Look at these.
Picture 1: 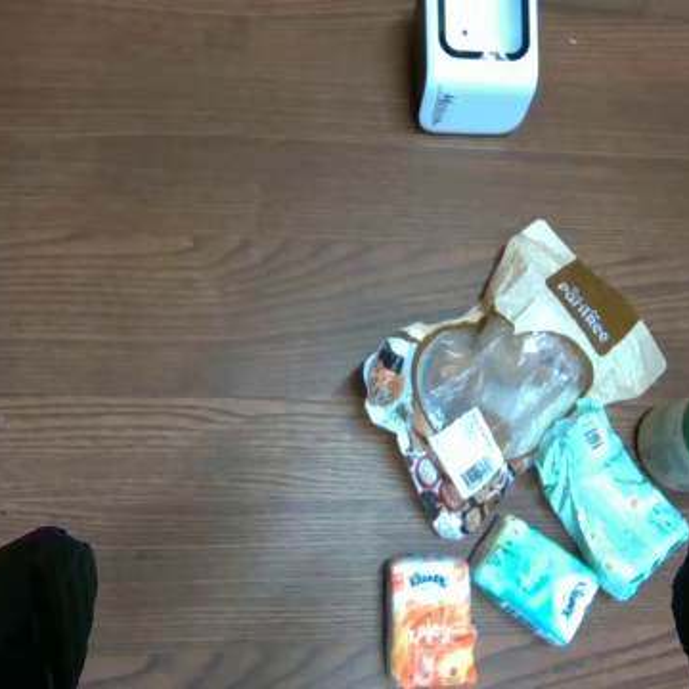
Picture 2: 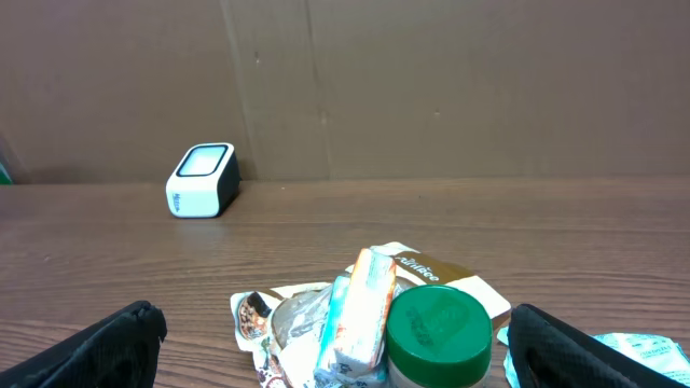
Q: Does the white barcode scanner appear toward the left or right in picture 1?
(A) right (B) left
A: A
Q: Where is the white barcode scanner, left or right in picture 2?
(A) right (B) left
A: B
